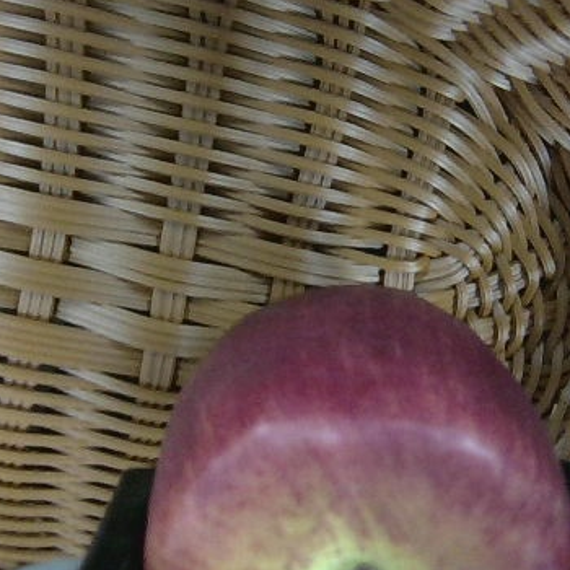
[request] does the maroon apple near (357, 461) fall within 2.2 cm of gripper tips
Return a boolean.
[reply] false
